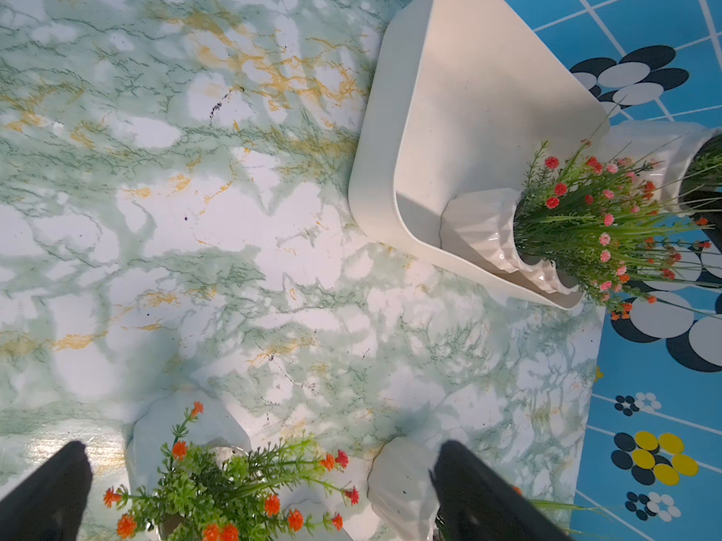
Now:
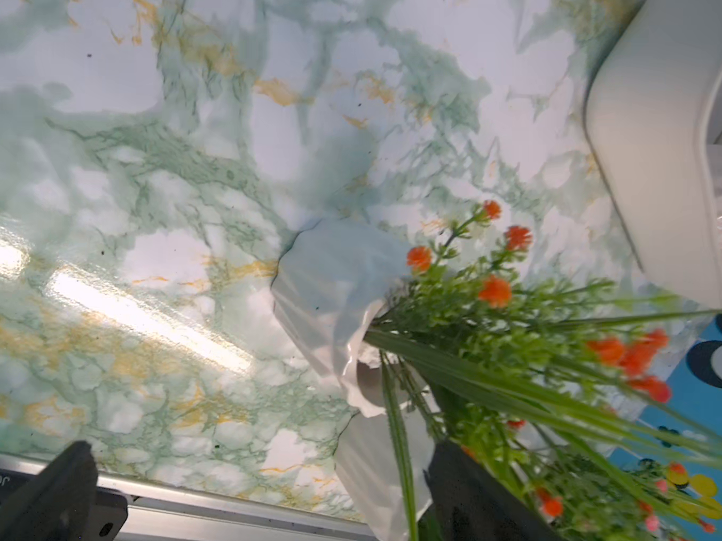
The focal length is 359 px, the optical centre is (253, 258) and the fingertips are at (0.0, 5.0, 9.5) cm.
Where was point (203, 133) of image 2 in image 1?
[23, 397]
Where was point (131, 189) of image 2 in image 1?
out of view
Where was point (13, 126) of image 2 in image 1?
out of view
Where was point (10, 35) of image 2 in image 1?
out of view
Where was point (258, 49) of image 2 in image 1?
[46, 324]
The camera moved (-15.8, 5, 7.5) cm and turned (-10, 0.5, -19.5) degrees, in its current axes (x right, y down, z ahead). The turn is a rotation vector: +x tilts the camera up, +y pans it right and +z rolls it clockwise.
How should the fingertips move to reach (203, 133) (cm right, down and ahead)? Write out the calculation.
Same point in image 1: (23, 397)
Lens distortion: small
Without the rotation = (23, 397) rotated by (10, -0.5, 19.5) degrees = (4, 249)
Parallax in x = 4 - 203 = -199 px
Pixels from centre = 4 - 253 = -249 px
Depth = (focal length · move right - pixels from centre · move ahead) / parallax = (359 · (-15.8) - (-249) · 7.5) / (-199) = (-5672.2 - (-1867.5)) / (-199) = -3804.7 / (-199) = 19.1 cm
Right of the camera ≈ -2.7 cm
Down from the camera ≈ -6.2 cm
Offset = (right, down, depth) - fingertips = (-2.7, -6.2, 19.1) - (0.0, 5.0, 9.5) = (-2.7, -11.2, 9.6) cm
Between the fingers? no
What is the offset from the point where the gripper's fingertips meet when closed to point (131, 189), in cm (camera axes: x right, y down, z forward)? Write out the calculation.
Same point in image 1: out of view, so can't triangulate
Depth by eye ≈ 18.8 cm
Right of the camera ≈ -6.4 cm
Down from the camera ≈ -3.4 cm
Offset = (right, down, depth) - fingertips = (-6.4, -3.4, 18.8) - (0.0, 5.0, 9.5) = (-6.4, -8.4, 9.3) cm
Between the fingers? no
